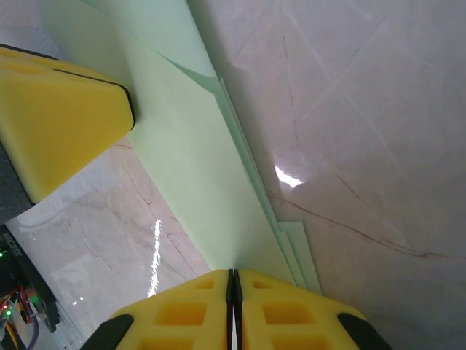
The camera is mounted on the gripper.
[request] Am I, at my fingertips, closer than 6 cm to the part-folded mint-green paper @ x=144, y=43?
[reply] No.
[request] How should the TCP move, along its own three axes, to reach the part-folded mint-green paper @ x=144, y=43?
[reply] 2.6 cm left, then 7.0 cm up, then 2.4 cm forward.
